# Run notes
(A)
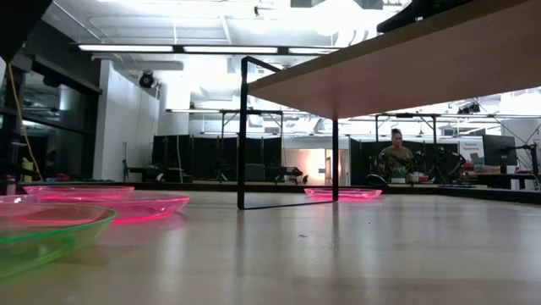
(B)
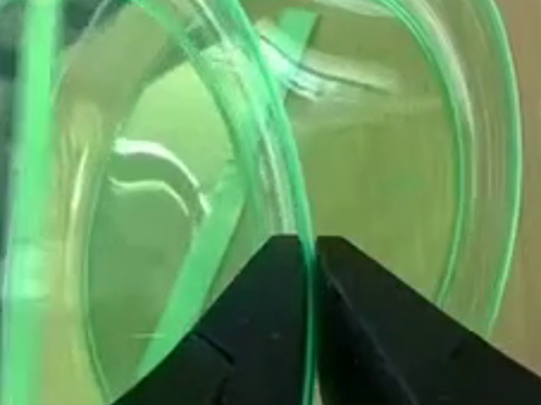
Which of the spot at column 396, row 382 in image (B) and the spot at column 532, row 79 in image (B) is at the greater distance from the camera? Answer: The spot at column 532, row 79 in image (B).
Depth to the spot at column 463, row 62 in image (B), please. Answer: About 139 mm.
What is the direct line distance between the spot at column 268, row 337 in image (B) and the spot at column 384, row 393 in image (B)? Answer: About 12 mm.
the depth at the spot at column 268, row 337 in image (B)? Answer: About 74 mm.
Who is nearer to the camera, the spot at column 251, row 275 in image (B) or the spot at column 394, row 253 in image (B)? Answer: The spot at column 251, row 275 in image (B).
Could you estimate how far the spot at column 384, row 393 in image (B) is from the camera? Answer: About 72 mm.
